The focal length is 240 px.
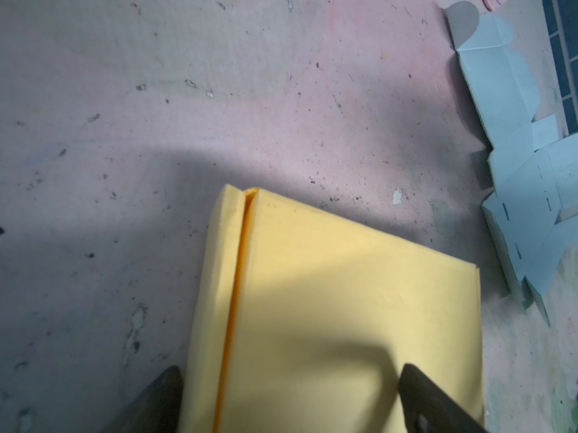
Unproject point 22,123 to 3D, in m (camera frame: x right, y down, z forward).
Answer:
(-0.093, -0.031, 0.087)

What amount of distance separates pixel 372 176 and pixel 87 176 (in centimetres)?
15.8

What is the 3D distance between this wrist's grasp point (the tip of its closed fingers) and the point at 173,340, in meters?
0.048

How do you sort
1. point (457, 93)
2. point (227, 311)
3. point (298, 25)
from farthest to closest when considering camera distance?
point (457, 93)
point (298, 25)
point (227, 311)

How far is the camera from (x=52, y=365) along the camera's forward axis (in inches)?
3.07

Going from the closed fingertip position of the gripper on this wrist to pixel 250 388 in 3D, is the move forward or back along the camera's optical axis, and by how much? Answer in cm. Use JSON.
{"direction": "back", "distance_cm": 1.9}

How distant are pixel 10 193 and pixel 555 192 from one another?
0.575 metres

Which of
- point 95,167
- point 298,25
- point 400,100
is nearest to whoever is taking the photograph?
point 95,167

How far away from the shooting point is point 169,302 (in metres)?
0.098

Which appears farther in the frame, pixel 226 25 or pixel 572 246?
pixel 572 246

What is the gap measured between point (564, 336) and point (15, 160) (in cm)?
55.3

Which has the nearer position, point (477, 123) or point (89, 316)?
point (89, 316)

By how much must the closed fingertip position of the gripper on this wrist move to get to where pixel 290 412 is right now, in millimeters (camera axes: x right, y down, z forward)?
(2, 1, -15)

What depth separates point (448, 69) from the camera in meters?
0.257

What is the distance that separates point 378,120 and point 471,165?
0.138 metres

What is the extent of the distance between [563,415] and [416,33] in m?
0.449

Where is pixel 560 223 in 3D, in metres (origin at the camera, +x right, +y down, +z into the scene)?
(0.397, 0.011, 0.358)

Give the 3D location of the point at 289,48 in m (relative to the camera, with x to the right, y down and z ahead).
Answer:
(0.000, -0.094, 0.155)

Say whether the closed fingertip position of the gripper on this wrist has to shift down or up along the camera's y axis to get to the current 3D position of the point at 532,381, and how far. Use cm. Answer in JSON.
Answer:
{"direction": "down", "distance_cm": 11.0}

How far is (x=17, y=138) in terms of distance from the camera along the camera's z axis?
0.086 meters

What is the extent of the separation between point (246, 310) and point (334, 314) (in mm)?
34

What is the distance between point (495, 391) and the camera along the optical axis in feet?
0.701

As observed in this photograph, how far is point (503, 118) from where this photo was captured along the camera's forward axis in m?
0.298

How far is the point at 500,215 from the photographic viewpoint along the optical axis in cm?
26.5

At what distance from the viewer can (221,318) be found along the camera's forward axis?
0.073 m

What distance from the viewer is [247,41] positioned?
141 millimetres

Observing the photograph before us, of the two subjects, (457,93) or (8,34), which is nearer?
(8,34)
